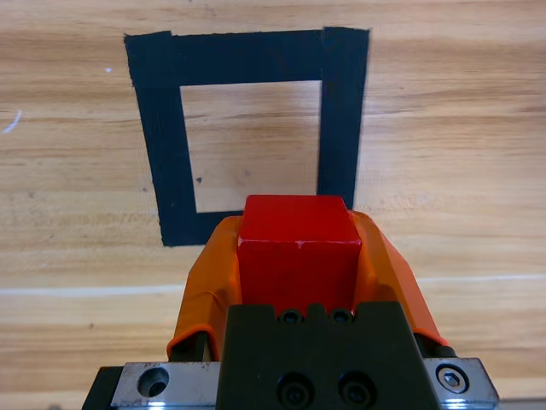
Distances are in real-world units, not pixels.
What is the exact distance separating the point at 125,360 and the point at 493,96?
26.0cm

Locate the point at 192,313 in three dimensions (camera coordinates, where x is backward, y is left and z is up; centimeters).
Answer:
(-9.1, 2.2, -2.9)

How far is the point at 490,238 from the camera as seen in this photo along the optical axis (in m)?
0.18

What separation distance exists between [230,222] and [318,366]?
0.240ft

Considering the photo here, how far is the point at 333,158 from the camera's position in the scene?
0.16 meters

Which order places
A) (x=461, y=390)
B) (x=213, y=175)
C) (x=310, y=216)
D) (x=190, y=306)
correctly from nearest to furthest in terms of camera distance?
1. (x=461, y=390)
2. (x=190, y=306)
3. (x=310, y=216)
4. (x=213, y=175)

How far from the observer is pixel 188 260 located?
0.617 ft

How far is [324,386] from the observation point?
0.06 m

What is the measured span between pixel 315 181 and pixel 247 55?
6.6 centimetres

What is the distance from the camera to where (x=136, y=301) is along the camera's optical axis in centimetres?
20.1

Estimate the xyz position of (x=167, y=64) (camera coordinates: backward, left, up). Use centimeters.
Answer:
(-14.4, 4.5, 6.2)

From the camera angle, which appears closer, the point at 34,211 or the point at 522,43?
the point at 522,43

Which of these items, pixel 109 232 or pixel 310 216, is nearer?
pixel 310 216

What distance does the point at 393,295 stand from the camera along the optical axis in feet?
0.31

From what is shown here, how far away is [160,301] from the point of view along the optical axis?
0.20m

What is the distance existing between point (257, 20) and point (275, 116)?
40 millimetres

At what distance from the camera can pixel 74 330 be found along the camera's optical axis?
21.0cm

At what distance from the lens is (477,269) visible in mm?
194

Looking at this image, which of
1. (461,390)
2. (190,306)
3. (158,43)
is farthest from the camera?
(158,43)

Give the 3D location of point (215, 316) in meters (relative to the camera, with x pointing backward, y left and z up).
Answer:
(-0.092, 0.016, -0.030)

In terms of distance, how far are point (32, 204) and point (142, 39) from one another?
0.10 meters

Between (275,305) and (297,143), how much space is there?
78 millimetres

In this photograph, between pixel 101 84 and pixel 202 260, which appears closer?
pixel 202 260
